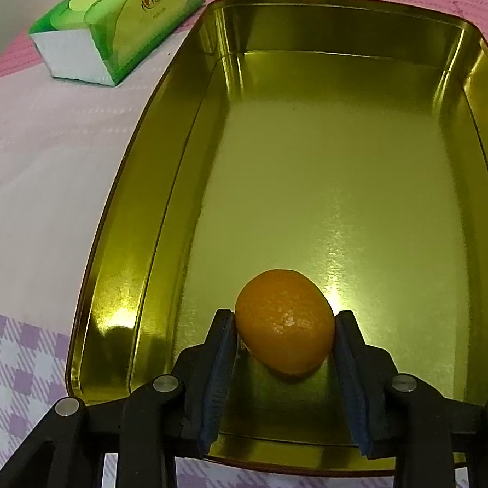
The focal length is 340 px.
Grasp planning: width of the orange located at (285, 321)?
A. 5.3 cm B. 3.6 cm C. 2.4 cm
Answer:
B. 3.6 cm
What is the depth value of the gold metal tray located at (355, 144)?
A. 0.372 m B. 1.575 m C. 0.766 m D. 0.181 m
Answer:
D. 0.181 m
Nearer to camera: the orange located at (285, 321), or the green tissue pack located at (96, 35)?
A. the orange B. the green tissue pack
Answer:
A. the orange
